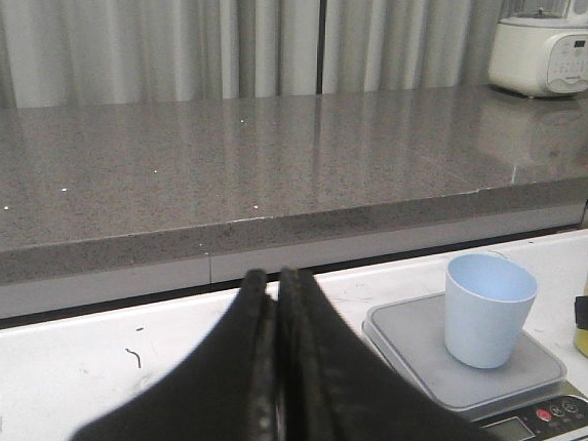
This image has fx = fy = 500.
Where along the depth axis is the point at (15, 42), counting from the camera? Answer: Close to 38.9 in.
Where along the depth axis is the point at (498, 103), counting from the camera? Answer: Close to 46.6 in.
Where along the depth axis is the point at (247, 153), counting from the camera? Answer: Close to 32.1 in.
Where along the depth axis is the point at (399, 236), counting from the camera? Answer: Close to 27.5 in.
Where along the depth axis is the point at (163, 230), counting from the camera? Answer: Close to 22.5 in.
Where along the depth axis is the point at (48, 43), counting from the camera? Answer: Close to 40.1 in.
